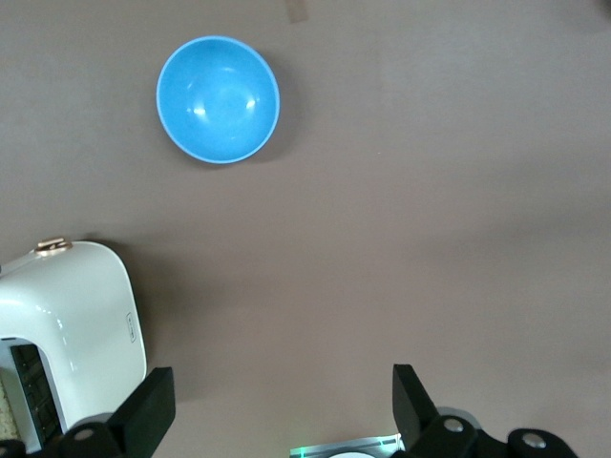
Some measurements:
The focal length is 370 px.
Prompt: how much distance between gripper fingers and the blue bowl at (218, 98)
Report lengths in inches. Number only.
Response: 14.7

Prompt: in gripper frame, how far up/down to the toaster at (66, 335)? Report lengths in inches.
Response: down by 2.0

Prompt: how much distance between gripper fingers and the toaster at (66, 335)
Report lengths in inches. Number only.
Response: 11.4

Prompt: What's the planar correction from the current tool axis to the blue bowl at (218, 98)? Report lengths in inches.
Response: left by 3.9 / up by 7.8

